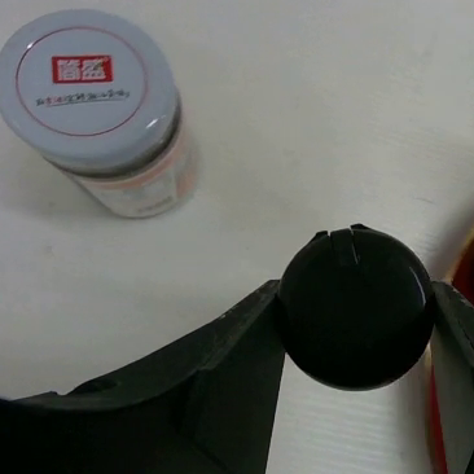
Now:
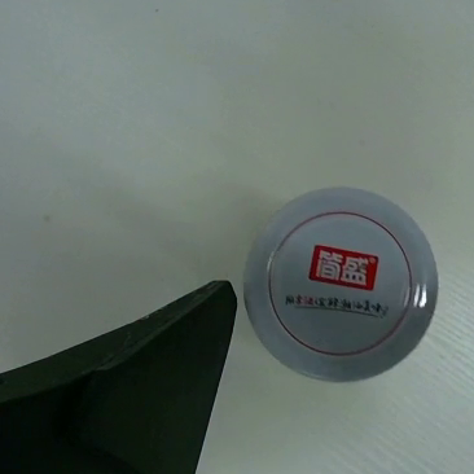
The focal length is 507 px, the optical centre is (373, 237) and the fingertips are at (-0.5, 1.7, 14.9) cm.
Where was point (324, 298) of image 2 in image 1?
[71, 95]
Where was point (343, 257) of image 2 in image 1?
[80, 61]
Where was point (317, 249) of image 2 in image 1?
[55, 59]
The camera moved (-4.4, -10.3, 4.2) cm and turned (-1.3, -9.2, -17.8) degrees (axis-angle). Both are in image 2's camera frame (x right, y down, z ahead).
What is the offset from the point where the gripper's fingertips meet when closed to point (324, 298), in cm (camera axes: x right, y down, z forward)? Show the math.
Same point in image 1: (71, 95)
Lens distortion: small
Corrected for the turn = (71, 95) rotated by (1.3, 9.2, 17.8) degrees = (224, 25)
Parallax in y = 25 - 298 = -273 px
Pixels from centre = 25 - 237 = -212 px
Depth = (focal length * move down - pixels from centre * move ahead) / parallax = (507 * (-10.3) - (-212) * 4.2) / (-273) = (-5222.1 - (-890.4)) / (-273) = -4331.7 / (-273) = 15.9 cm
Right of the camera = (x - centre x) * depth / focal length = (324 - 373) * 15.9 / 507 = -1.5 cm
Down from the camera = (y - centre y) * depth / focal length = (298 - 237) * 15.9 / 507 = 1.9 cm
From the fingertips = (right, down, depth) - fingertips = (-1.5, 1.9, 15.9) - (-0.5, 1.7, 14.9) = (-1.0, 0.2, 1.0) cm
Between the fingers? yes
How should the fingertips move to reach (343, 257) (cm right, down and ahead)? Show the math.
Same point in image 1: (80, 61)
Lens distortion: small
Corrected for the turn = (80, 61) rotated by (1.3, 9.2, 17.8) degrees = (240, -5)
Parallax in y = -5 - 257 = -262 px
Pixels from centre = -5 - 237 = -242 px
Depth = (focal length * move down - pixels from centre * move ahead) / parallax = (507 * (-10.3) - (-242) * 4.2) / (-262) = (-5222.1 - (-1016.4)) / (-262) = -4205.7 / (-262) = 16.1 cm
Right of the camera = (x - centre x) * depth / focal length = (343 - 373) * 16.1 / 507 = -1.0 cm
Down from the camera = (y - centre y) * depth / focal length = (257 - 237) * 16.1 / 507 = 0.6 cm
From the fingertips = (right, down, depth) - fingertips = (-1.0, 0.6, 16.1) - (-0.5, 1.7, 14.9) = (-0.5, -1.1, 1.2) cm
Between the fingers? maybe
